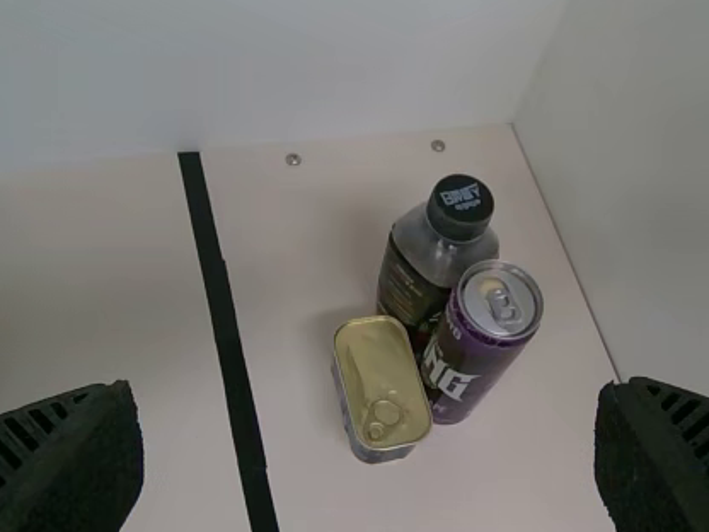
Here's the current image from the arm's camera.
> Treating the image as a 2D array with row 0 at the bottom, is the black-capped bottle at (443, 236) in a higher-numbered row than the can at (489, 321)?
Yes
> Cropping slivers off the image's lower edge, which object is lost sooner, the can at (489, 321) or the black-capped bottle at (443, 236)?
The can
